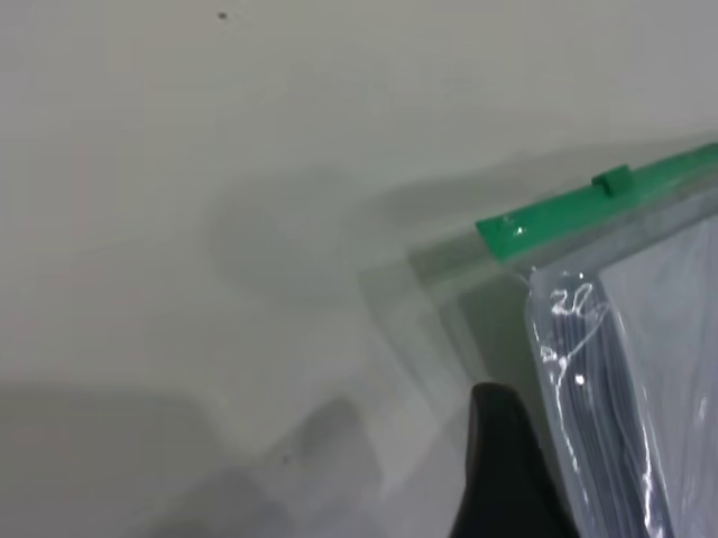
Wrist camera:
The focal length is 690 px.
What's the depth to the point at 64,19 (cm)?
The camera sees the point at 64,19 at a depth of 16.1 cm.
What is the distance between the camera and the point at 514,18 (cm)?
The point at 514,18 lies at roughly 24.8 cm from the camera.
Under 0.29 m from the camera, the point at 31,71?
yep
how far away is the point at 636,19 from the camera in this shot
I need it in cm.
In camera coordinates, the point at 636,19 has a depth of 28.7 cm.
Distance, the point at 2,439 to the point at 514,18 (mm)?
The real-world distance between the point at 2,439 and the point at 514,18 is approximately 209 mm.
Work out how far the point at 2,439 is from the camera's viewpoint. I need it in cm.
Seen from the camera, the point at 2,439 lies at a depth of 13.2 cm.
